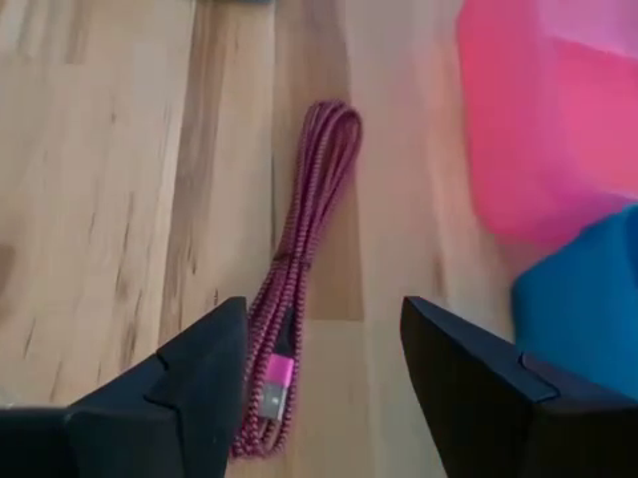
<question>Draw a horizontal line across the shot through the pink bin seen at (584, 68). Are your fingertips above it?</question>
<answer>No.</answer>
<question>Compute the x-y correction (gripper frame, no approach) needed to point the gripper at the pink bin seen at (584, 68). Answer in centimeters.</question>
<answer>Right: 19.6 centimeters, then up: 6.3 centimeters.</answer>
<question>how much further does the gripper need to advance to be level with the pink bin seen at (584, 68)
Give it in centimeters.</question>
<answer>Roughly 23.0 centimeters.</answer>
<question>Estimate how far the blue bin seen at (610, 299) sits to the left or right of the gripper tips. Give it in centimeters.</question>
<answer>Right: 10.6 centimeters.</answer>
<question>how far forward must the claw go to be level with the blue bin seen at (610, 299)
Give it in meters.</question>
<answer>Roughly 0.043 meters.</answer>
